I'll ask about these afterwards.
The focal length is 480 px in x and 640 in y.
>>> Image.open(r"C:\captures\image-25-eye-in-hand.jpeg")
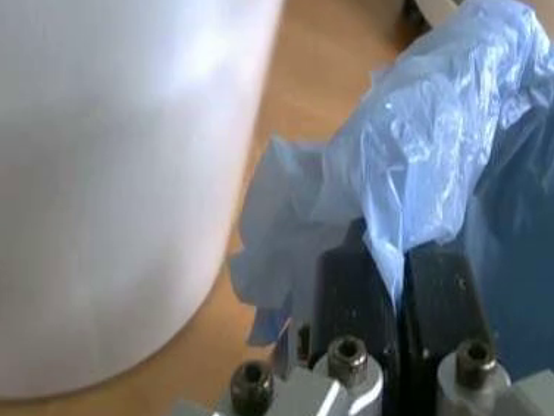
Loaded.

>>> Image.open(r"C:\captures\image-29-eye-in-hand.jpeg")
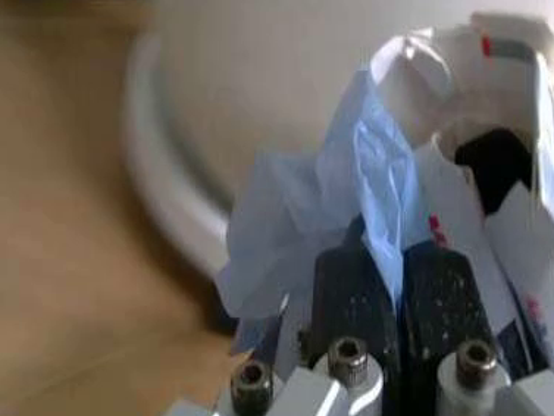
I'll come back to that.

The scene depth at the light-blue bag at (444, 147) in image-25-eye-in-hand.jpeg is 13.1 centimeters.
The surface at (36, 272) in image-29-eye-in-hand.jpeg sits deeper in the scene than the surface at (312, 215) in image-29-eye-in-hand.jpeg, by 36.1 centimeters.
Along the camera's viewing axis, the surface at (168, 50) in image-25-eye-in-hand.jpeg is 25.0 centimeters out.
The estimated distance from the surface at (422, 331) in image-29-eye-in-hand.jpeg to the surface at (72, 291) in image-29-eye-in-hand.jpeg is 45.9 centimeters.
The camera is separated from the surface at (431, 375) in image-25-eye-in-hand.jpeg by 9.5 centimeters.
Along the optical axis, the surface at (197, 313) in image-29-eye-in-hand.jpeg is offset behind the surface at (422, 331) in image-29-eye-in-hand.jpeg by 42.9 centimeters.
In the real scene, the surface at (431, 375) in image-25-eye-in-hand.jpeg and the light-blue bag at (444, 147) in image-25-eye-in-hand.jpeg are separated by 5.5 centimeters, point to point.
